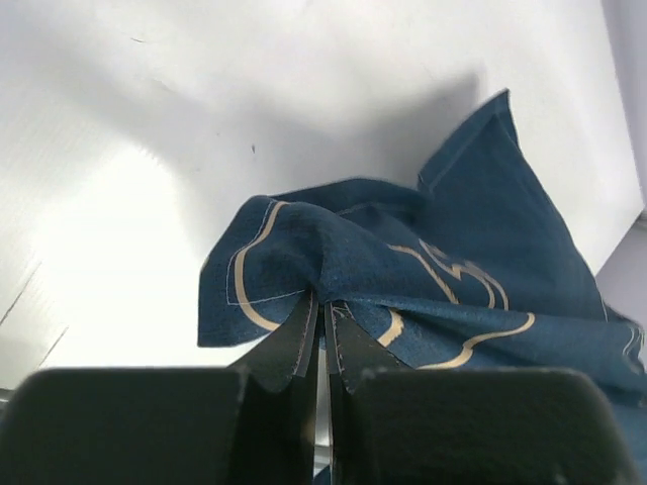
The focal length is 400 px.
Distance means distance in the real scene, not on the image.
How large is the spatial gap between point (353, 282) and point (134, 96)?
0.732 feet

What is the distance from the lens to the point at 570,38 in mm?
490

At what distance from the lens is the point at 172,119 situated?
0.962 feet

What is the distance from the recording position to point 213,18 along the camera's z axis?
0.913 ft

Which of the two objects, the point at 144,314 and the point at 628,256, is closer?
the point at 144,314

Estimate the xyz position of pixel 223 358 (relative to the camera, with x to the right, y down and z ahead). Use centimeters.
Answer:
(-10.1, 11.5, 40.4)

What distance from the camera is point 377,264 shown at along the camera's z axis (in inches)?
6.51

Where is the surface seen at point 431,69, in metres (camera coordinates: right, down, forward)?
(0.104, -0.169, 0.387)

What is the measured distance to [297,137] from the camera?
34.6 centimetres

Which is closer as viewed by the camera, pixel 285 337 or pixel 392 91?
pixel 285 337

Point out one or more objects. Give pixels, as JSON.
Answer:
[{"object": "cream-printed fabric", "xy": [425, 283]}]

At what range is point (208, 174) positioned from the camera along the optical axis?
0.323 m

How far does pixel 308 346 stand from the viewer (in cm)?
9.2

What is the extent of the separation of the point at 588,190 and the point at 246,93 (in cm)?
62.0

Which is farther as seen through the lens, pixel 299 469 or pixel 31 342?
pixel 31 342

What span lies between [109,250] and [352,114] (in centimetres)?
23.3

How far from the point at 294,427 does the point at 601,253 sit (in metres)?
0.936

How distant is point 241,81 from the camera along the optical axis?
1.000 ft
